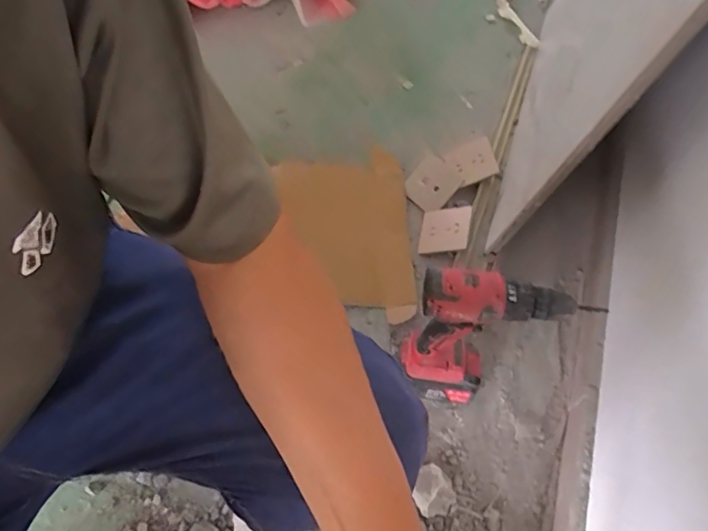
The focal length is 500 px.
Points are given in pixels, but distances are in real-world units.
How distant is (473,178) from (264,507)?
68.5cm

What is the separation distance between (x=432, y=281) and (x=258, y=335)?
292 millimetres

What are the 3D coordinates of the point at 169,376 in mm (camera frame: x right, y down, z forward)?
(-136, 82, 371)

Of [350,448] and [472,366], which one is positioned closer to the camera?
[350,448]

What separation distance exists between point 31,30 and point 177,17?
0.230ft

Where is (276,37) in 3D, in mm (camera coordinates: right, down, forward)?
(-184, -540, 1192)

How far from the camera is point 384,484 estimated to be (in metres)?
0.277

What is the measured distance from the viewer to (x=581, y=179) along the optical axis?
86.5 centimetres

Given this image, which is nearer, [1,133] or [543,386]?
[1,133]

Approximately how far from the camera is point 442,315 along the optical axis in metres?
0.562

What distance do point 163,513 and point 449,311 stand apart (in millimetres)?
460

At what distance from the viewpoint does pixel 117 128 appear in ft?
0.844

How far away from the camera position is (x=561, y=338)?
2.557ft

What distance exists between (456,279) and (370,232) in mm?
372

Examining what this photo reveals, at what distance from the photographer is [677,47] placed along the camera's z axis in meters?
0.471

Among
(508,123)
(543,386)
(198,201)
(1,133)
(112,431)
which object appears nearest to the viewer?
(1,133)

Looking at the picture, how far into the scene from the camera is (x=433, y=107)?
1.054m

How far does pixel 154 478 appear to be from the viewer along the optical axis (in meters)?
0.677

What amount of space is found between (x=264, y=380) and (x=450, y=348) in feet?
1.333

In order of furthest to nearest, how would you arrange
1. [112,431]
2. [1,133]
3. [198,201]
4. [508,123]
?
1. [508,123]
2. [112,431]
3. [198,201]
4. [1,133]

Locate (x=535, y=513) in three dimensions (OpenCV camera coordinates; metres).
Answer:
(0.232, 0.317, 0.642)

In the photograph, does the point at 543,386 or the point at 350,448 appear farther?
the point at 543,386

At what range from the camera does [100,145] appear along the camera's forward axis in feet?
0.843
